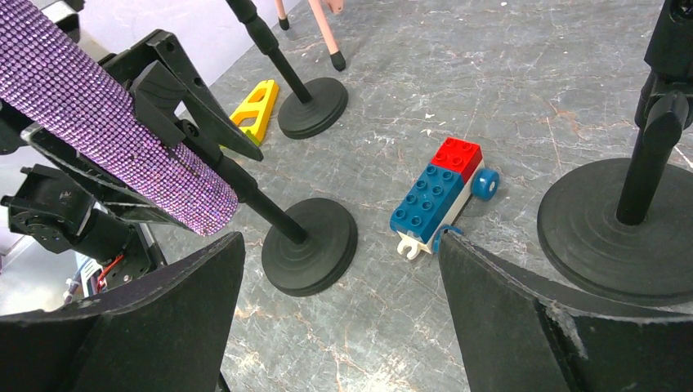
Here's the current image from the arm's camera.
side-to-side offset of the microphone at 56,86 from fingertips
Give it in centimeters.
To be in line with the microphone at 56,86, the fingertips should slide 11.3 centimeters left.
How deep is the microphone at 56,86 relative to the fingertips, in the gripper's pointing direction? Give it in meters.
Along the tool axis, the microphone at 56,86 sits beyond the tool tip by 0.041 meters.
